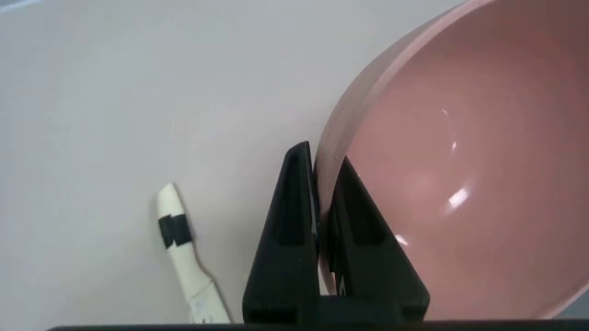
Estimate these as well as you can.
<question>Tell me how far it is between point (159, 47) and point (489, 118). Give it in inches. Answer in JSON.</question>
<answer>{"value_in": 15}</answer>
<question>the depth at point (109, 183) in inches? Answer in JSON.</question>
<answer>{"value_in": 11}</answer>
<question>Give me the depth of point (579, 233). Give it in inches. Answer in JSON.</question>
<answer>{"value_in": 5}</answer>
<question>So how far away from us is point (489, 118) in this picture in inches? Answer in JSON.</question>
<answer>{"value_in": 6}</answer>
